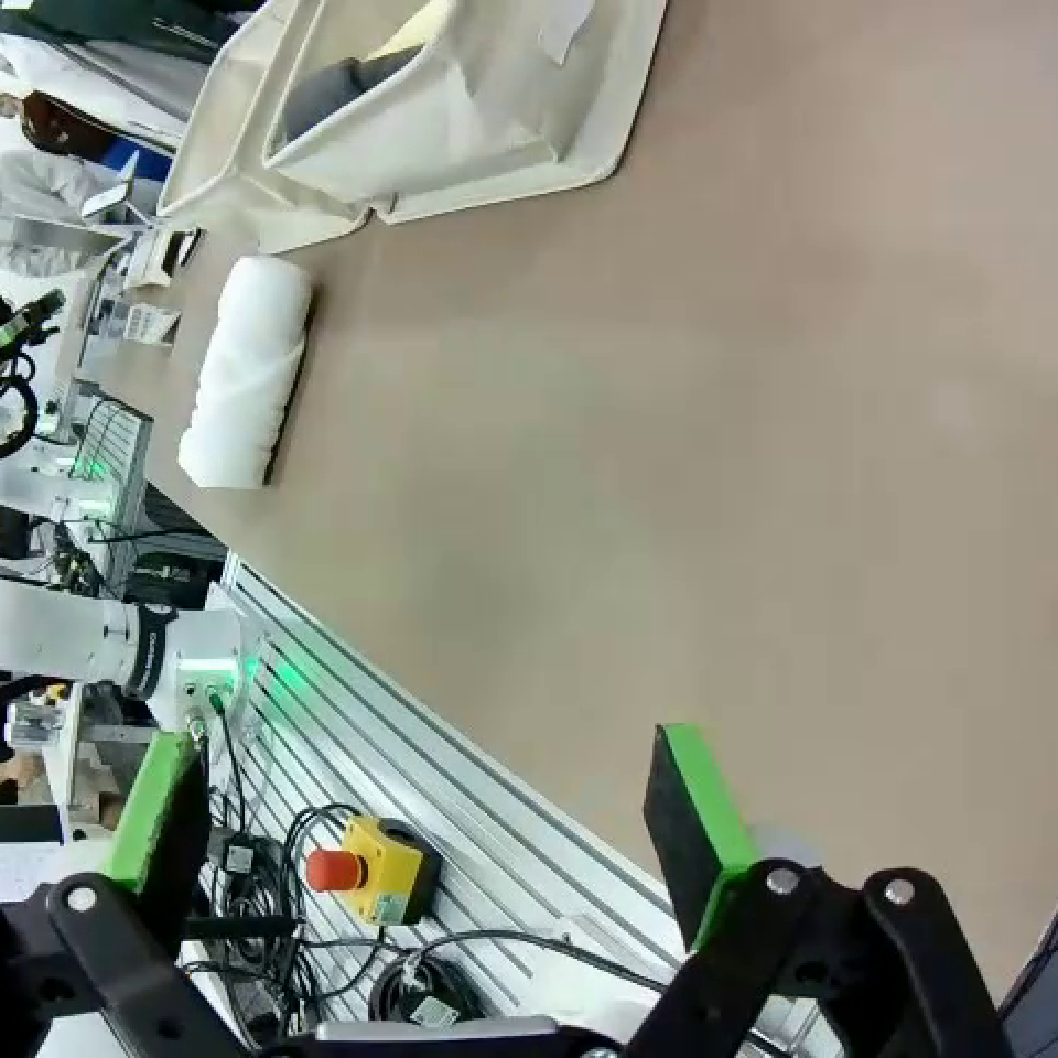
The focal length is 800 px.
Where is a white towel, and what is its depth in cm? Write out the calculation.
Location: (245, 369)
Opposite edges: (217, 488), (280, 261)
Size in pixels = sqrt((280 - 217)**2 + (488 - 261)**2) = 236 px
Physical size ~ 20.9 cm
Depth = focal length * physical size / size in pixels = 800 * 20.9 / 236 = 70.8 cm
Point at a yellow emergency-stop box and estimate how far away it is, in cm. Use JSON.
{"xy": [366, 862], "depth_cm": 64.6}
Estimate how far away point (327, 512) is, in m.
0.612
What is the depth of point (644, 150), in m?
0.392
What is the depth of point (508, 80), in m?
0.364
